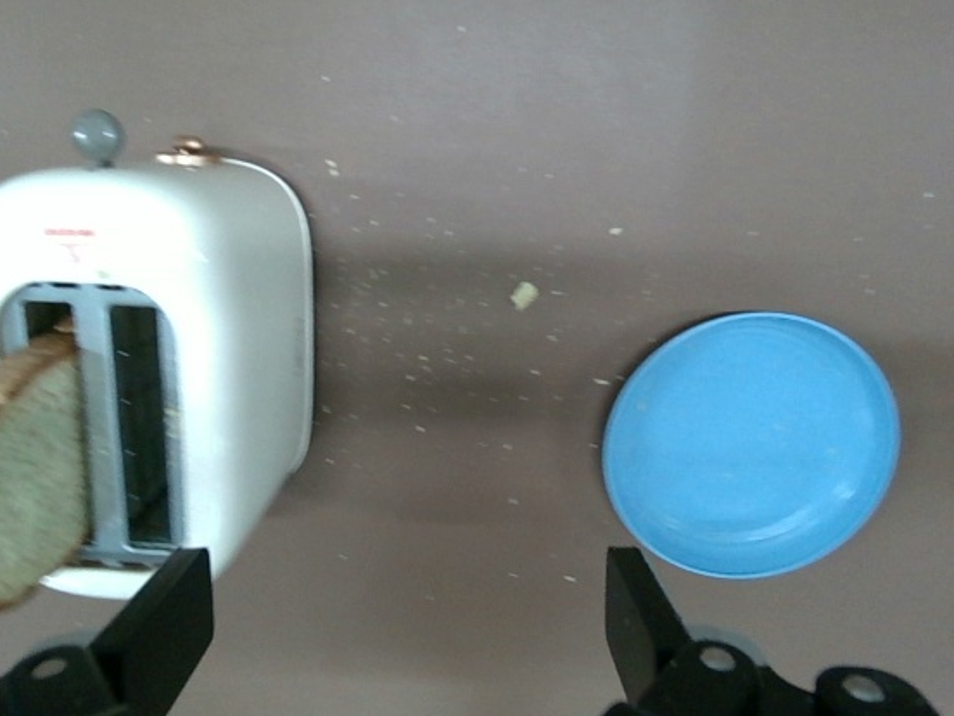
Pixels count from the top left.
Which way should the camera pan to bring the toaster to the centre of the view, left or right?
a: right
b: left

b

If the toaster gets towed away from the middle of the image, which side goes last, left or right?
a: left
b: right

b

